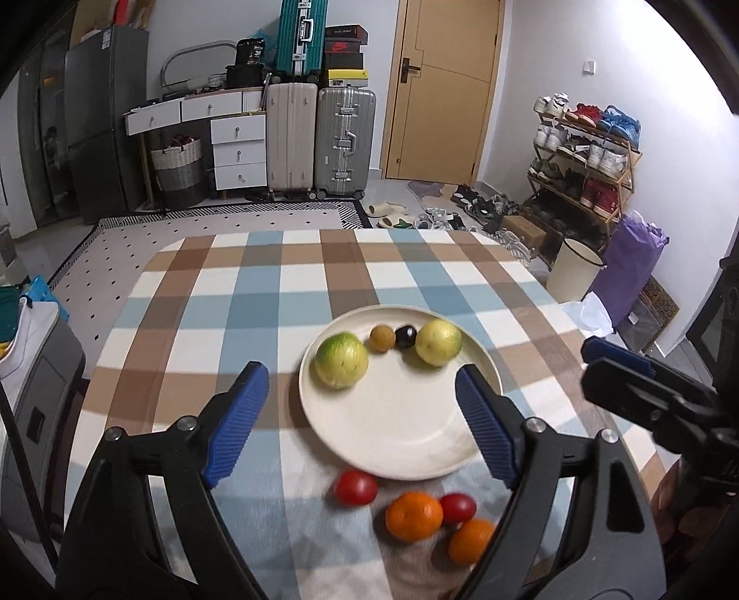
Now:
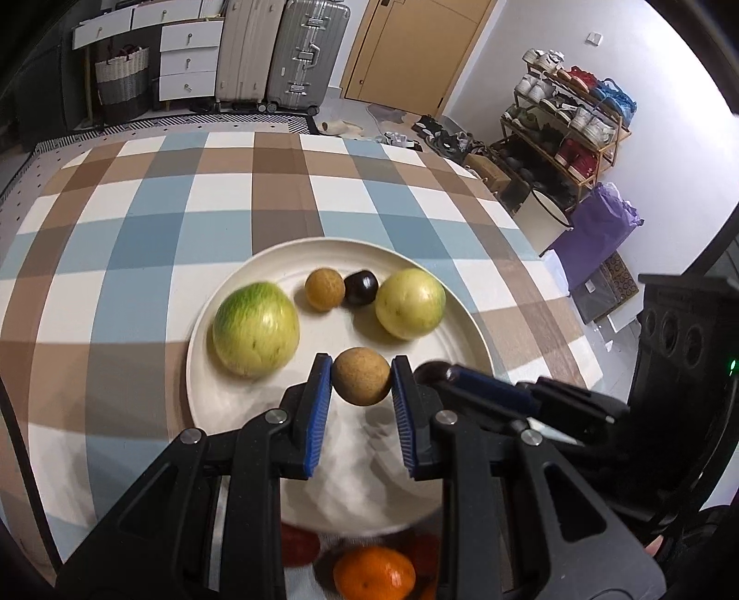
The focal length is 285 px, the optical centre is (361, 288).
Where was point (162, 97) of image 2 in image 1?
[219, 187]
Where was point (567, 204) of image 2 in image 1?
[600, 244]
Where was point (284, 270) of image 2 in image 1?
[355, 327]
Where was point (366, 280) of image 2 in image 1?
[409, 331]
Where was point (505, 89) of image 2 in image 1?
[526, 145]
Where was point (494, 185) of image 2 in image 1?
[531, 241]
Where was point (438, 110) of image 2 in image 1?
[472, 177]
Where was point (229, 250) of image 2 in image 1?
[316, 317]
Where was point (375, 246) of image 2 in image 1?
[415, 309]
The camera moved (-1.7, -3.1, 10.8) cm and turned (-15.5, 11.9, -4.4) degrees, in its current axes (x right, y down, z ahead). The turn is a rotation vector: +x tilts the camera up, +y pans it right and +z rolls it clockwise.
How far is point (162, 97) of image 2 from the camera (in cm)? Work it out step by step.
Same point in image 1: (219, 187)
Lens distortion: too large to triangulate
Estimated depth ~ 102.6 cm
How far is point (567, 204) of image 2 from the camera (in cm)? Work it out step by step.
Same point in image 1: (600, 244)
Lens distortion: too large to triangulate
Estimated depth ~ 113.1 cm
